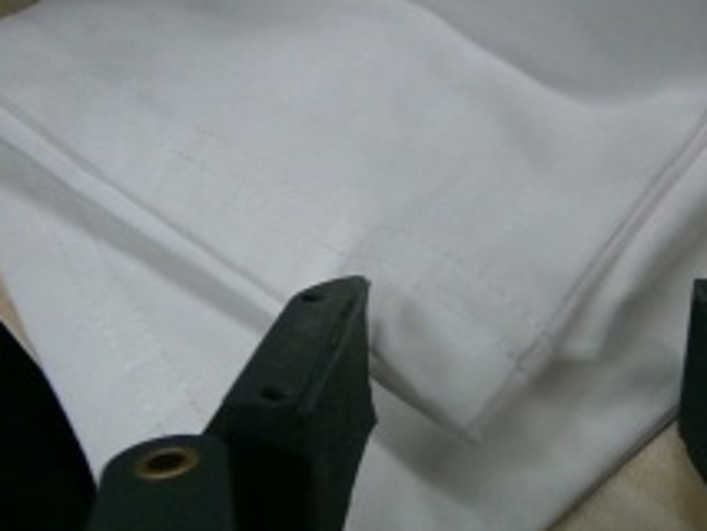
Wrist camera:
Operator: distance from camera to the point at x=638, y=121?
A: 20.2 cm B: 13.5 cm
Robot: B: 13.5 cm
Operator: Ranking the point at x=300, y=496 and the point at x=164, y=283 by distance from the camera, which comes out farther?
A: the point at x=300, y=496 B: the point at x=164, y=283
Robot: B: the point at x=164, y=283
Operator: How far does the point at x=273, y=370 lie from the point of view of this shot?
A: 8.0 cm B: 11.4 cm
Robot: A: 8.0 cm
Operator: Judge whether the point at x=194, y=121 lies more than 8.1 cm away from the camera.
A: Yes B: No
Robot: A: Yes
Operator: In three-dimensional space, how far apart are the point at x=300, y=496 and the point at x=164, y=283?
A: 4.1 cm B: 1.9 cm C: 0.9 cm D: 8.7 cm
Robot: D: 8.7 cm
